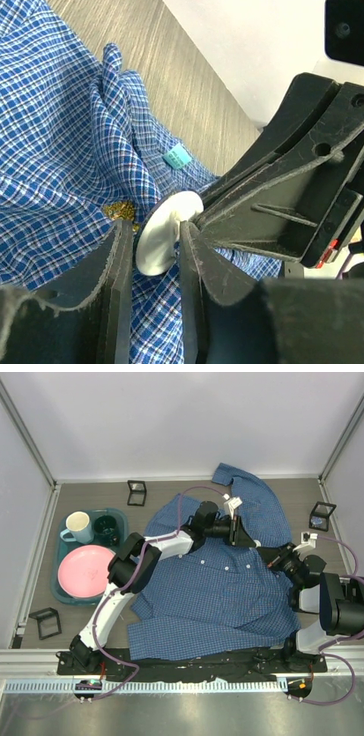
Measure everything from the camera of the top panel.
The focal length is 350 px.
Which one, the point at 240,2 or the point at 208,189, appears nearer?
the point at 208,189

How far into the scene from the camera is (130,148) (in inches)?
8.47

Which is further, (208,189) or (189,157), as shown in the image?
(189,157)

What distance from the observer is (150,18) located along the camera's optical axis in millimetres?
377

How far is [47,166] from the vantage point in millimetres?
207

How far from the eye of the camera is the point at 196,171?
341mm

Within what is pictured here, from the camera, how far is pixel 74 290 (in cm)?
7.1

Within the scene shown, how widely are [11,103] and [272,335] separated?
0.210 metres

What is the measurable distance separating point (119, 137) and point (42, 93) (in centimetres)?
5.9

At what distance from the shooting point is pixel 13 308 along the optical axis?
0.031m

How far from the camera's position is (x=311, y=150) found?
178mm

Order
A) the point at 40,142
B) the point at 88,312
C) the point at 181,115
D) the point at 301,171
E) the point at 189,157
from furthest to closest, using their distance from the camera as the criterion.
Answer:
the point at 181,115 → the point at 189,157 → the point at 40,142 → the point at 301,171 → the point at 88,312

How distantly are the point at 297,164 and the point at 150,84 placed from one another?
208 millimetres

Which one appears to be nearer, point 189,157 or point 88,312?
point 88,312

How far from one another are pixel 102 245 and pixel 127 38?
0.276 m

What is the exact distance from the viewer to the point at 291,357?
3.0 cm

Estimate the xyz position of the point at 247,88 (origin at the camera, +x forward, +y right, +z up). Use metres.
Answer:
(0.526, 0.097, 0.140)

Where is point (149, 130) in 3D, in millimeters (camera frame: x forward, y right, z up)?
(290, -28, 44)

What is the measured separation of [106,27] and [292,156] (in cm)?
21.9

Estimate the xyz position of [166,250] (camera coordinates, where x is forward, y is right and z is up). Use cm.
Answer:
(15.2, -0.7, -3.0)

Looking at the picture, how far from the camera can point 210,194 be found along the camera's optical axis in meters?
0.170

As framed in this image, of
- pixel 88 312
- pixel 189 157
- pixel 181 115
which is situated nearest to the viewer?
pixel 88 312

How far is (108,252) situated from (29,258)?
0.102 metres
